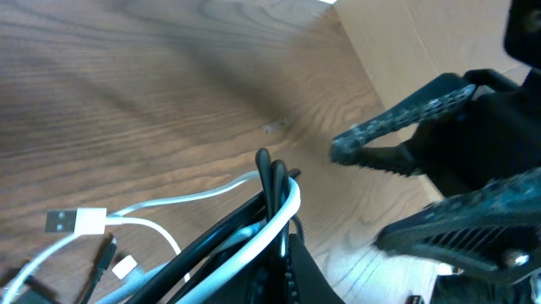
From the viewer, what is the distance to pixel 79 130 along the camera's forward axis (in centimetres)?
25.9

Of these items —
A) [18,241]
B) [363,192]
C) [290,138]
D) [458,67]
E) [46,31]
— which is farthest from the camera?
[458,67]

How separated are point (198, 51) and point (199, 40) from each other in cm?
2.3

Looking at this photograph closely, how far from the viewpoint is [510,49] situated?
12.9cm

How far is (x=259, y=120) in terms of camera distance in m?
0.44

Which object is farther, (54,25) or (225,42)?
(225,42)

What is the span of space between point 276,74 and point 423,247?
0.44 metres

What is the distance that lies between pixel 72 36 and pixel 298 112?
0.35 meters

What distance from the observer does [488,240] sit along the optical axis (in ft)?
0.40

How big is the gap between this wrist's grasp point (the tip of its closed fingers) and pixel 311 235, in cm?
35.1

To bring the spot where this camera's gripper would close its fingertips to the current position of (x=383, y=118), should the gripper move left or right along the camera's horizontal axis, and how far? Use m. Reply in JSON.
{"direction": "right", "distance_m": 0.060}

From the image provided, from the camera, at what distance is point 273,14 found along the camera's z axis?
0.58 metres

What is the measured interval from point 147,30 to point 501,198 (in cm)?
39.1

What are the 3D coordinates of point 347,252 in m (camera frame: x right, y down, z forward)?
(0.131, 0.174, 0.476)

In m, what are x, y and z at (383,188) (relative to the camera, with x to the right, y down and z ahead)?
(0.263, 0.087, 0.650)

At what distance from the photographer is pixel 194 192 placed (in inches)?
12.56

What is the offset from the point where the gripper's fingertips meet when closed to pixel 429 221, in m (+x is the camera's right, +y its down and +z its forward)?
(0.062, -0.007, 0.010)

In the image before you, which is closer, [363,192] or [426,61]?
[363,192]

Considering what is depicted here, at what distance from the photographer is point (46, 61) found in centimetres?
26.0

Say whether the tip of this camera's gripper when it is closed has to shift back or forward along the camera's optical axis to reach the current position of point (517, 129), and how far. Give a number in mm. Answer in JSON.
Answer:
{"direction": "forward", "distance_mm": 29}

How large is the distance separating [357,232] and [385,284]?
0.12 m

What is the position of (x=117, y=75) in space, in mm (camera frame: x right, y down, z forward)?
(-173, -86, 303)

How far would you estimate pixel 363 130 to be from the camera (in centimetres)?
14.5

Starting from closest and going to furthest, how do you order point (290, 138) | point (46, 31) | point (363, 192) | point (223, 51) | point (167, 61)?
point (46, 31) → point (167, 61) → point (223, 51) → point (290, 138) → point (363, 192)

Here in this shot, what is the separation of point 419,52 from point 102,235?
2.641ft

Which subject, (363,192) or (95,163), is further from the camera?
(363,192)

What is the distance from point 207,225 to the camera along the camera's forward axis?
31.5 centimetres
